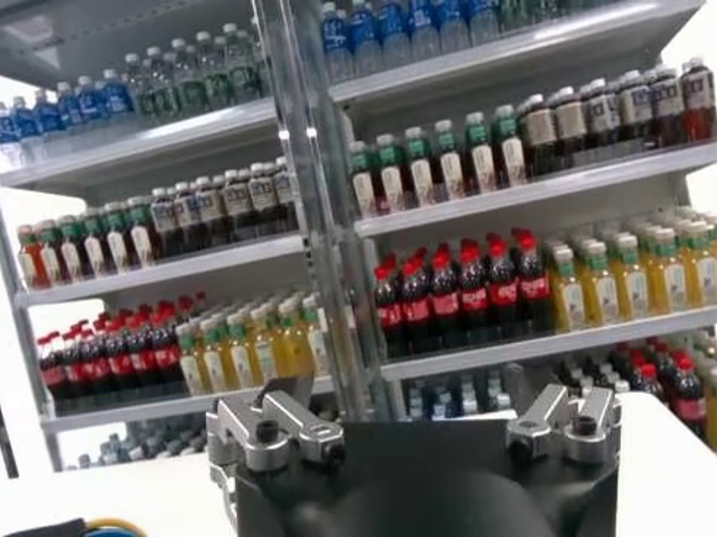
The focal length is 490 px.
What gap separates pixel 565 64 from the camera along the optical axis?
131.9 cm

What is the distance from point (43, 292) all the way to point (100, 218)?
261 mm

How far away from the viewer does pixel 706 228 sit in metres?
1.007

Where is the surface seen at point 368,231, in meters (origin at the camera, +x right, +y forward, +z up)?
(0.027, 1.171, 0.089)

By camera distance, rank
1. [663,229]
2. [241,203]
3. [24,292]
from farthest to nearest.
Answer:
[24,292]
[241,203]
[663,229]

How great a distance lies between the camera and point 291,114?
3.539 feet

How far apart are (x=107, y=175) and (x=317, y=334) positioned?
0.890 meters

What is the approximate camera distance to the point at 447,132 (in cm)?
115.7

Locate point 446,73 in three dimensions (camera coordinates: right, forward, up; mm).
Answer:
(216, 1173, 476)

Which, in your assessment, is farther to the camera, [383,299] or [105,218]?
[105,218]

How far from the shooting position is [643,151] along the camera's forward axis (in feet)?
3.507

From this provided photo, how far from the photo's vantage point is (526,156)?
1.140 meters

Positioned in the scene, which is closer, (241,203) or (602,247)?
(602,247)

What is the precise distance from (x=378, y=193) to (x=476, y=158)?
25.5cm

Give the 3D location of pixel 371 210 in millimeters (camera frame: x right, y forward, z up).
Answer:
(35, 1206, 143)

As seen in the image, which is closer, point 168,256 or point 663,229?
point 663,229

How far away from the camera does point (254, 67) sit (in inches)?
50.94

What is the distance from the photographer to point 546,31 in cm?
110.2

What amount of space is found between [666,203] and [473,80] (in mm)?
662

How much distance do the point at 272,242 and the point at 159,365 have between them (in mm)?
468

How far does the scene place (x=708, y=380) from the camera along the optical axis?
1018mm

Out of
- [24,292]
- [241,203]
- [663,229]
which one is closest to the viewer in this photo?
[663,229]

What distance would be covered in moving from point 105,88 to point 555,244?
127.2 centimetres
